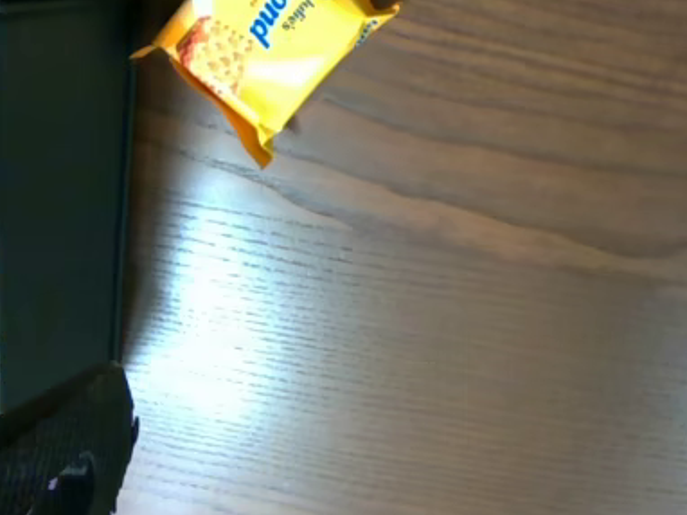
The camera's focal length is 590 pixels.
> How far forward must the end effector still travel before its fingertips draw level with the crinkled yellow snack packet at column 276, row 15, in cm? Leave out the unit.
12.5
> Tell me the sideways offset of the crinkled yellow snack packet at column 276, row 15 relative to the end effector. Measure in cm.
left: 4.3
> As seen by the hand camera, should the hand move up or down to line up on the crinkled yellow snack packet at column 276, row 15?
up
